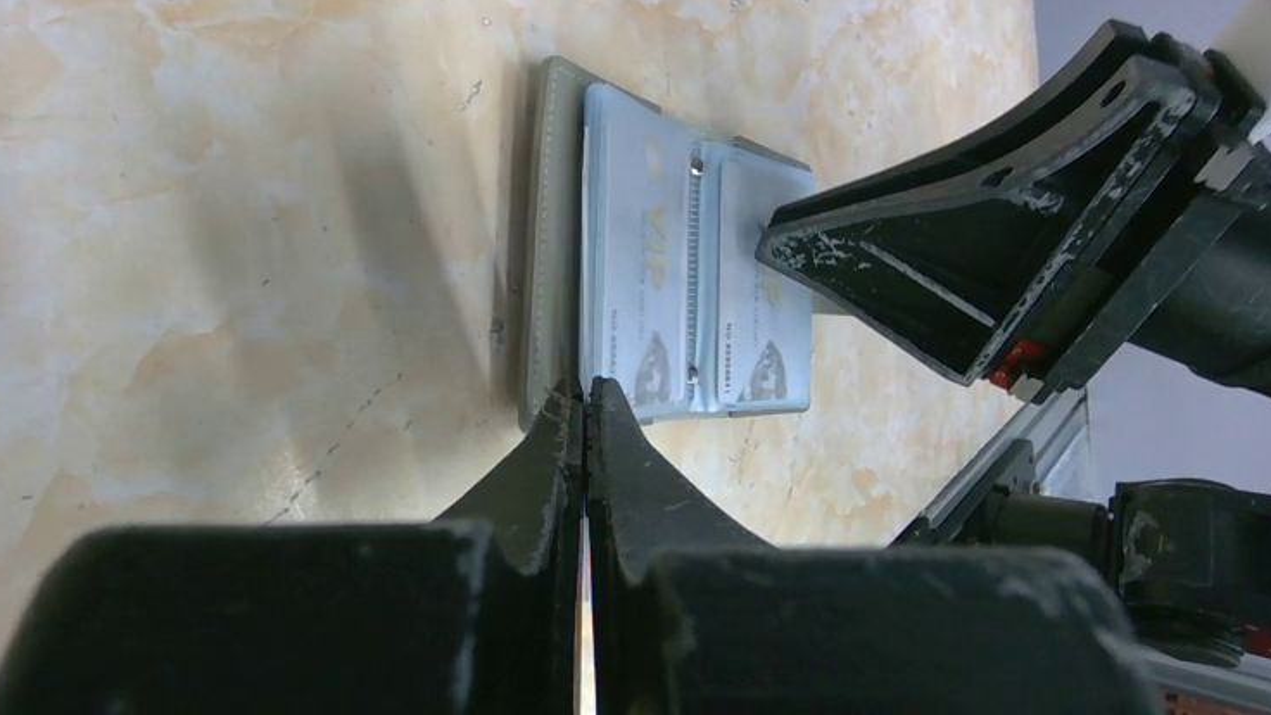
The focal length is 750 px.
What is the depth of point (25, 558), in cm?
12.8
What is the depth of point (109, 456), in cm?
13.8
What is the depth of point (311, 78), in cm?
16.7
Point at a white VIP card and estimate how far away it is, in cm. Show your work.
Pixel: (765, 308)
Opposite edges: (758, 155), (769, 409)
Size in pixels = √((769 - 758)² + (409 - 155)²) = 254 px
Physical size ≈ 9.5 cm
Depth = focal length · physical size / size in pixels = 750 · 9.5 / 254 = 28.1 cm
